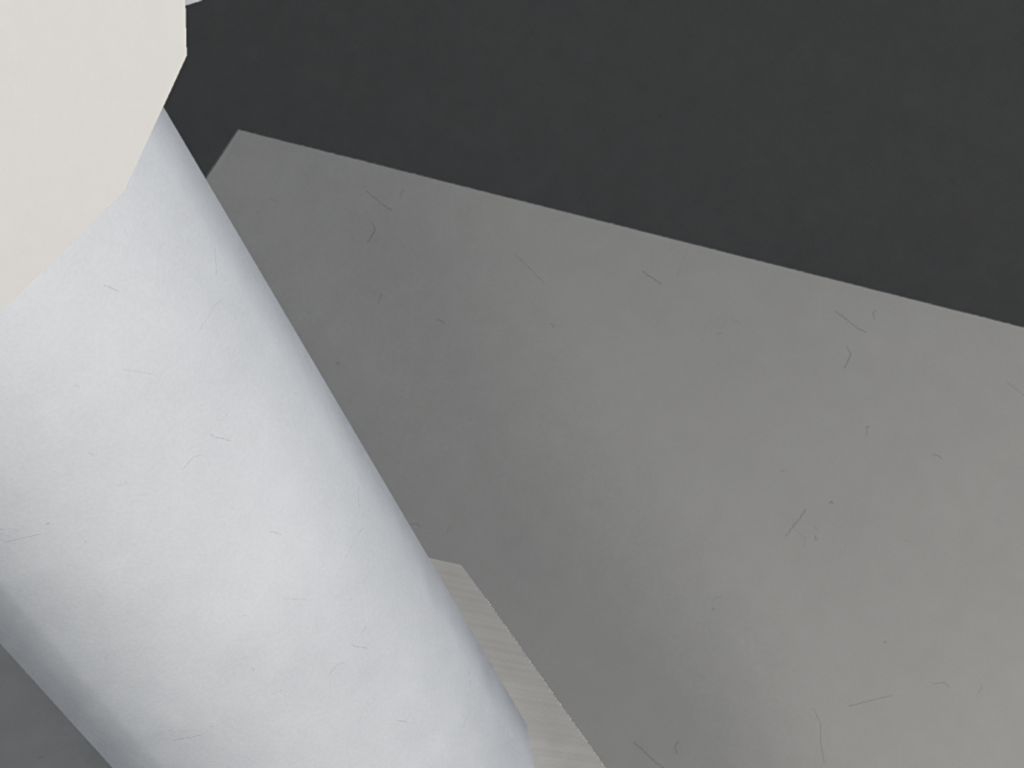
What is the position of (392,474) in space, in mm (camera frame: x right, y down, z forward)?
(-42, 32, 941)

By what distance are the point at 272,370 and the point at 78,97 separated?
12.1cm

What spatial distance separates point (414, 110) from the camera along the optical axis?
1921mm

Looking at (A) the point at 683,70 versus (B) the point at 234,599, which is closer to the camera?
(B) the point at 234,599

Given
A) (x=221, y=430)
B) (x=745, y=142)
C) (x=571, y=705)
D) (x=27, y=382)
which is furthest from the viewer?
(x=745, y=142)

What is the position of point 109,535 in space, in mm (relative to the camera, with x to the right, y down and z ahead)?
(-71, 27, 471)

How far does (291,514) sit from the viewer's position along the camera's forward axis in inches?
19.72

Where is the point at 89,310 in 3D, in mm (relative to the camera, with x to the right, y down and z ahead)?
(-68, -12, 433)

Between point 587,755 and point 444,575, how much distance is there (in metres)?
0.064

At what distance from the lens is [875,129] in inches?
73.03

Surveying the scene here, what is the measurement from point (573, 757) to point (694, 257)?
0.360 meters

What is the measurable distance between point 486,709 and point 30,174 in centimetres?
25.6

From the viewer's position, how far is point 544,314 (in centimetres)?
97.9

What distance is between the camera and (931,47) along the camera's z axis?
189.8cm

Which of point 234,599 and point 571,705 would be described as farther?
point 571,705

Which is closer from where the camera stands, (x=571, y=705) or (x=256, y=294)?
(x=256, y=294)

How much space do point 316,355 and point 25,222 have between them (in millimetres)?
594

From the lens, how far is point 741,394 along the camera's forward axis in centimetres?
94.5

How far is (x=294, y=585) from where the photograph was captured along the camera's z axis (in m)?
0.512

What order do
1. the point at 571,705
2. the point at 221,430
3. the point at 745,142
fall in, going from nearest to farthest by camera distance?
the point at 221,430
the point at 571,705
the point at 745,142

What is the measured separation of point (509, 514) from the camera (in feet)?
3.032

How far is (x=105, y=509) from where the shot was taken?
465 millimetres

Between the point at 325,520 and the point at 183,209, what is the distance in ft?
0.283
